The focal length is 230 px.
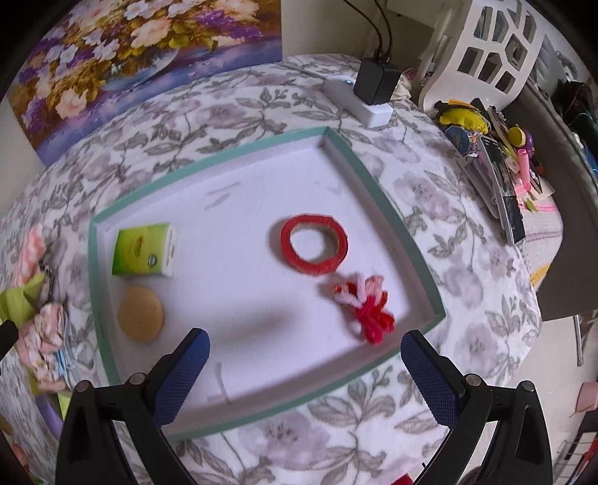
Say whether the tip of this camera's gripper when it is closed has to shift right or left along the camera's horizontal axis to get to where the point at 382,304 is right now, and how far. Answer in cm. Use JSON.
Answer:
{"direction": "right", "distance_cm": 6.1}

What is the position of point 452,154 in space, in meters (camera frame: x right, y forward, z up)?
(0.236, 0.276, 0.171)

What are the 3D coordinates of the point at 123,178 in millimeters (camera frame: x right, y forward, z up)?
(-235, 217, 110)

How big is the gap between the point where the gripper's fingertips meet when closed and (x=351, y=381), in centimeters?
5.8

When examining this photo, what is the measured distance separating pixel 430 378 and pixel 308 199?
0.612 feet

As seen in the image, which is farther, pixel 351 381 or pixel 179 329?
pixel 179 329

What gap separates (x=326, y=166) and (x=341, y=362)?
7.68 inches

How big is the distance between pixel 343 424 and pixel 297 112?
0.362 metres

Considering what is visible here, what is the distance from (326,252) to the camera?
0.659ft

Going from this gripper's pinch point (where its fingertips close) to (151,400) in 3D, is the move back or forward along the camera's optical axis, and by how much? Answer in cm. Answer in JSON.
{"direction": "back", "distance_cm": 7.6}

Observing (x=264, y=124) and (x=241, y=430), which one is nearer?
(x=241, y=430)

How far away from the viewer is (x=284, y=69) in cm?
31.5

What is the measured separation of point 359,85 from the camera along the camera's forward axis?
0.235 metres

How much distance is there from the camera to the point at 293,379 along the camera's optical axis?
0.165 m

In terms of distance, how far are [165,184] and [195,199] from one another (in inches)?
1.46

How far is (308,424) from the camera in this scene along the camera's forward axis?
15.4 centimetres

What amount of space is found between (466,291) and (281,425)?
0.224m

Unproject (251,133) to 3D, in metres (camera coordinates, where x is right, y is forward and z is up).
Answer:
(-0.064, 0.249, 0.162)

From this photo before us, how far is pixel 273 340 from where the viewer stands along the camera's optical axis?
0.174 meters

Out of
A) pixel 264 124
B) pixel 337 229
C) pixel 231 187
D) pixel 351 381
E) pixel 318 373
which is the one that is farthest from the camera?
pixel 264 124

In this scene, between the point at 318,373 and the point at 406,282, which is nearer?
the point at 318,373

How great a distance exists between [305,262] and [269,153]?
0.130 meters

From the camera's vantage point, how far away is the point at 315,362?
17.1 cm

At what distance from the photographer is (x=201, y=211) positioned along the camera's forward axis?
205 millimetres

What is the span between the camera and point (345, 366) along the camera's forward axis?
17.1cm

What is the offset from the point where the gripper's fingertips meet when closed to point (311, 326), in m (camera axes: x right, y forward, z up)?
(0.005, 0.051, -0.015)

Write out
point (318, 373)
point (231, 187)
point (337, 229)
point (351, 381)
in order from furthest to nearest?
point (231, 187), point (337, 229), point (318, 373), point (351, 381)
